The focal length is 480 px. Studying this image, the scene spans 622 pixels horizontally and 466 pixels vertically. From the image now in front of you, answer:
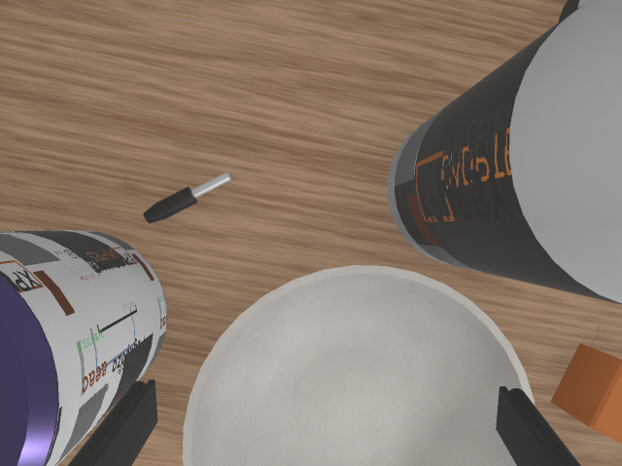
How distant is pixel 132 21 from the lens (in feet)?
0.692

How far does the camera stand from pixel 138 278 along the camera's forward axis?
18.5 centimetres

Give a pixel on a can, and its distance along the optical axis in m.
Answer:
(70,337), 0.118 m

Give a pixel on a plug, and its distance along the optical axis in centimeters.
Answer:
(182, 199), 20.5 centimeters

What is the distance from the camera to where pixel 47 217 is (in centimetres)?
21.0

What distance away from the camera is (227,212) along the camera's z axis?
214 mm

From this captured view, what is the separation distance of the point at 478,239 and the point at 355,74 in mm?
115

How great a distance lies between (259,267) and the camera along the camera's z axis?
0.215 m

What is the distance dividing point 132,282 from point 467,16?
184 mm

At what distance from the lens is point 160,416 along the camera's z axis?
0.702 ft

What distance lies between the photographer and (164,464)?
0.214 metres

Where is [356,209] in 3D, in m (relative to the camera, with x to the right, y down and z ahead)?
(0.020, -0.011, 0.217)

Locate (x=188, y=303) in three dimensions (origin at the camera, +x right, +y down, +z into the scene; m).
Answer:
(-0.054, 0.031, 0.214)

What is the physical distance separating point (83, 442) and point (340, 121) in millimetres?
182

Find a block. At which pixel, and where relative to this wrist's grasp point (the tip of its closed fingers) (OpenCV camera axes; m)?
[593,391], offset (0.114, 0.026, 0.088)

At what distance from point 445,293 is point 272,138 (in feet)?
0.329

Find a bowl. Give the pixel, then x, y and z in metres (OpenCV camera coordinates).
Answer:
(354, 378), at (0.019, 0.065, 0.214)

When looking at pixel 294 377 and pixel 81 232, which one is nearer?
pixel 81 232

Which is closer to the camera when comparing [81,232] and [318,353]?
[81,232]

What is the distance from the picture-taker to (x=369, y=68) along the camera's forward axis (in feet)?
0.712

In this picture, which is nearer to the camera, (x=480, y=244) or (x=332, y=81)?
(x=480, y=244)

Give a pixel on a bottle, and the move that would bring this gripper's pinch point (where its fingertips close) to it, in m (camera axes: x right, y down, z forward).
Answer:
(527,165), offset (0.038, -0.053, -0.020)
